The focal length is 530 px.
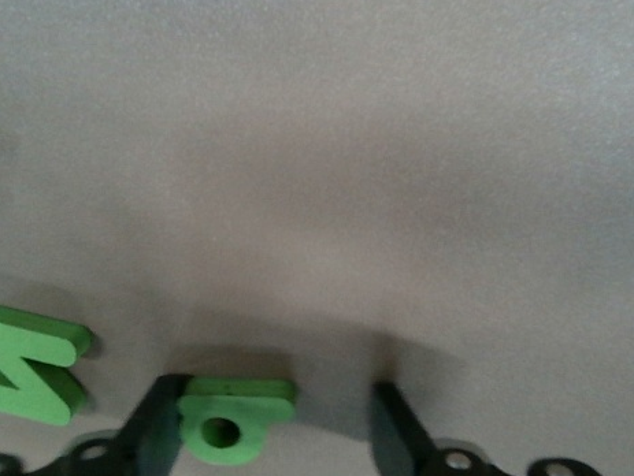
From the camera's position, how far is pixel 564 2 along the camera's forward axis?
115 mm

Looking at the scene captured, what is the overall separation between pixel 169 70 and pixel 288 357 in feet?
0.270

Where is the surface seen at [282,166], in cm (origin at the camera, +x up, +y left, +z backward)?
(1.8, 0.9, -13.2)

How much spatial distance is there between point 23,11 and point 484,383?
15.2 centimetres

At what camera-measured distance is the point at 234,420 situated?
15.0 cm

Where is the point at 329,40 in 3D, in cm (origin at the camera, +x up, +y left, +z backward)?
(4.6, -0.3, -12.1)

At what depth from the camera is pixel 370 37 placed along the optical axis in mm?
120

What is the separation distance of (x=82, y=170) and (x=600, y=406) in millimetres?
153

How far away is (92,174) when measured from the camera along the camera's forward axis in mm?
136

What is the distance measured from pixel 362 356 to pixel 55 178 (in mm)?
95

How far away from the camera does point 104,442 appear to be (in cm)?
11.8

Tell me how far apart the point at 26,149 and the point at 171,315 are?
0.058 m

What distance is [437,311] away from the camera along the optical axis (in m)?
0.141

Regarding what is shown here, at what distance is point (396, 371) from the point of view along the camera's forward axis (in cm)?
14.8

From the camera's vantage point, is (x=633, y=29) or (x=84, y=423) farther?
(x=84, y=423)

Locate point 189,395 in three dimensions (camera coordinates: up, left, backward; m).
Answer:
(-0.044, 0.035, -0.148)

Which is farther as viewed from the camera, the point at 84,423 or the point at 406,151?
the point at 84,423

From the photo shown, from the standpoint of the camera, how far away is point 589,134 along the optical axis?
0.124m

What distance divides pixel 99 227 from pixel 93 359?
0.135ft

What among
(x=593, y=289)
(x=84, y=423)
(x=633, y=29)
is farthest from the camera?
(x=84, y=423)

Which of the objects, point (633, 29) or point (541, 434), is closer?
point (633, 29)

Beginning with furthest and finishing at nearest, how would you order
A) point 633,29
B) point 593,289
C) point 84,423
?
1. point 84,423
2. point 593,289
3. point 633,29

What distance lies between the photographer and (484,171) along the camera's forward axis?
129 millimetres
